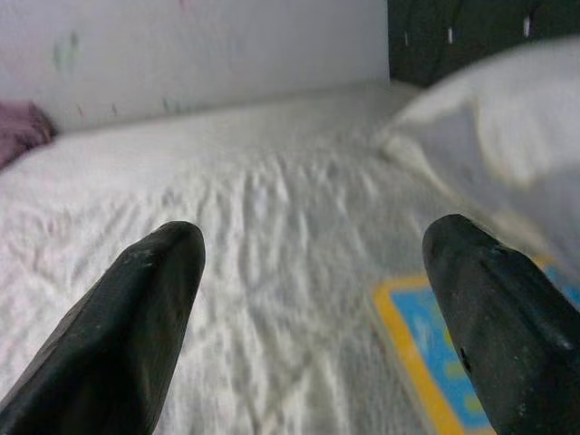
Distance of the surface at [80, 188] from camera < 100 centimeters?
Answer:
yes
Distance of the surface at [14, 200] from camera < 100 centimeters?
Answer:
yes
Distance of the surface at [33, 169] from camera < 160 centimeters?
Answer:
yes
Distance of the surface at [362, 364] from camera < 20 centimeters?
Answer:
no
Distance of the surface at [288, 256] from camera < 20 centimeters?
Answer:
no
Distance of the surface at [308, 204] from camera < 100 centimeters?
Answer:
yes
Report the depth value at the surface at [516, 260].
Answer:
~7.2 centimeters
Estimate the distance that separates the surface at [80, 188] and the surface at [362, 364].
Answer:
~70.4 centimeters
